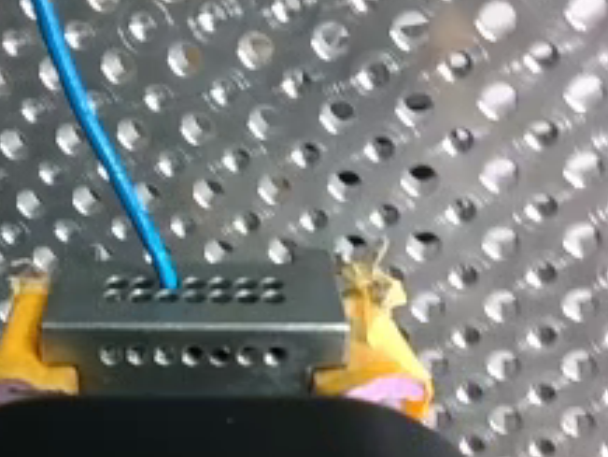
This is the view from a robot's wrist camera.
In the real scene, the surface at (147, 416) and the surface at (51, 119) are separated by 19.7 centimeters, point to point.
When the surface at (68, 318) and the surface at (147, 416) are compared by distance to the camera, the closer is the surface at (147, 416).
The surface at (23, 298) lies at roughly 12.8 centimeters from the camera.
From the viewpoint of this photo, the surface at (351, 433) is 8.3 centimeters away.
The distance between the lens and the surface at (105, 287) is 12.2 centimeters.
